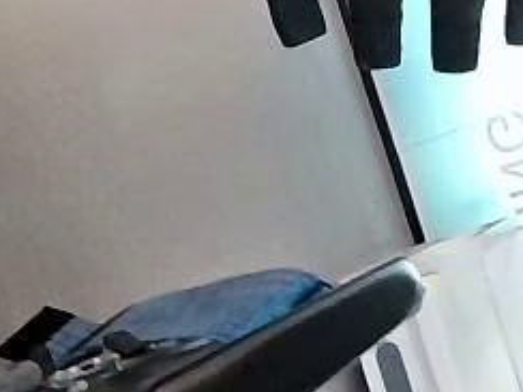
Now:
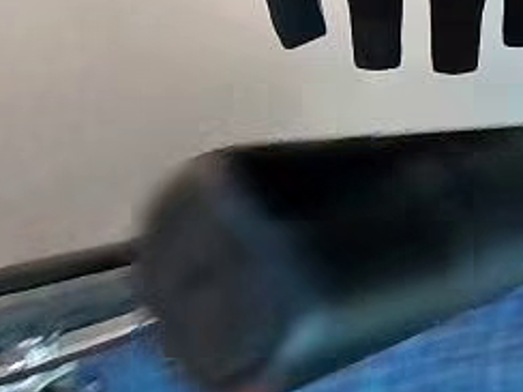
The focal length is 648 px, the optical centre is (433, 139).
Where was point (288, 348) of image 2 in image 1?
moved
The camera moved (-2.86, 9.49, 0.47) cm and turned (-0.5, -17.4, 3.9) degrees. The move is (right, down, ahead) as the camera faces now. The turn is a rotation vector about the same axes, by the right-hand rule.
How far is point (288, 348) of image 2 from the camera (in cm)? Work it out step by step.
Same point in image 1: it moved, so can't triangulate
Depth by eye ≈ 6.0 cm
